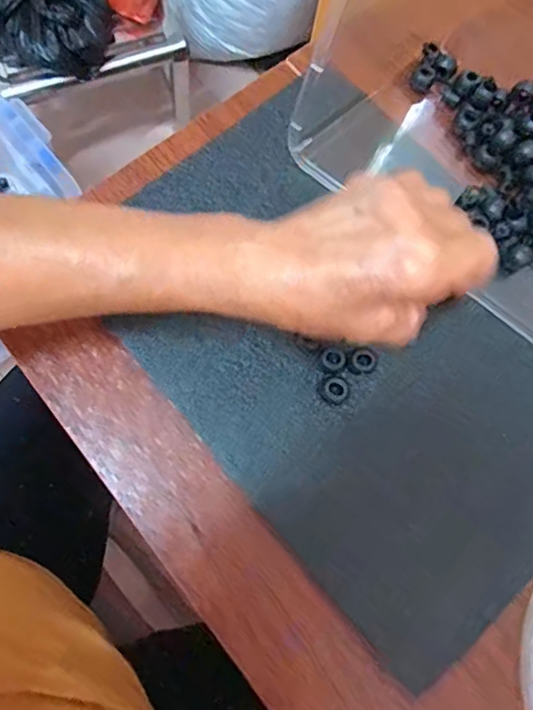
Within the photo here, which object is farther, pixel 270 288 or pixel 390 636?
pixel 390 636

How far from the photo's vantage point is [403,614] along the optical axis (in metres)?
0.325

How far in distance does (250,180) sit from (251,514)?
222 mm

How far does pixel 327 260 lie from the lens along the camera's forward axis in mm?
238

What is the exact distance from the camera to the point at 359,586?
0.331 m

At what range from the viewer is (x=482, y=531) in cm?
33.2

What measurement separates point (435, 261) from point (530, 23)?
1.133 feet

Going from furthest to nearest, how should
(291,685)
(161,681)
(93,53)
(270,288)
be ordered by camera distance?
(93,53)
(161,681)
(291,685)
(270,288)

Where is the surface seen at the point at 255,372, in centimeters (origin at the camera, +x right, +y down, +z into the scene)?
(-0.7, 1.1, 33.7)

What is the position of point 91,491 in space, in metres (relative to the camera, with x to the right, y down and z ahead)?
(-0.162, 0.125, 0.493)

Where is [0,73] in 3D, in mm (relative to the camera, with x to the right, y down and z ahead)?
(-395, -417, 756)

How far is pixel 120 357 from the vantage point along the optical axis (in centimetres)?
34.4

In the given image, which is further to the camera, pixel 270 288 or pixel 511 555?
pixel 511 555

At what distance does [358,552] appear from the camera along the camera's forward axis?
0.336 meters

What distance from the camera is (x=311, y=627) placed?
324 millimetres

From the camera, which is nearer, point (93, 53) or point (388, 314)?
point (388, 314)

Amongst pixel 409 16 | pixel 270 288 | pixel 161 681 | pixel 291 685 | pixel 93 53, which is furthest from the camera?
pixel 93 53

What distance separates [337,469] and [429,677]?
0.119 meters

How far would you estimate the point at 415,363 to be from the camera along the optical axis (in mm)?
353

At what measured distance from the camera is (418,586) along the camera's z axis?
1.078ft

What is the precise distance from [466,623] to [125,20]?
867 mm

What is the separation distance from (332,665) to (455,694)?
6.6cm

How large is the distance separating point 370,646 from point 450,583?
0.193ft
